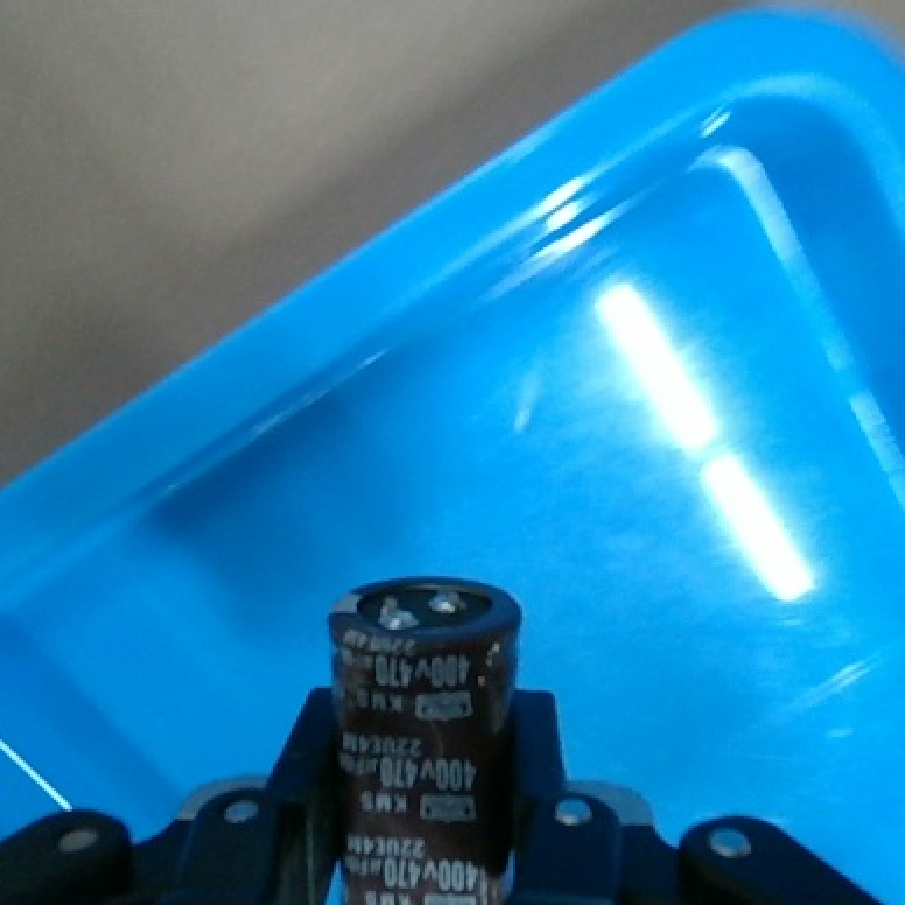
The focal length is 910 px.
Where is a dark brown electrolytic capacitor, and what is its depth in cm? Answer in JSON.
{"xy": [423, 740], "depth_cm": 12.6}
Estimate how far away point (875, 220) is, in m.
0.172
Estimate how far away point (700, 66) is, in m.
0.147
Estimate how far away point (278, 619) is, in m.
0.205
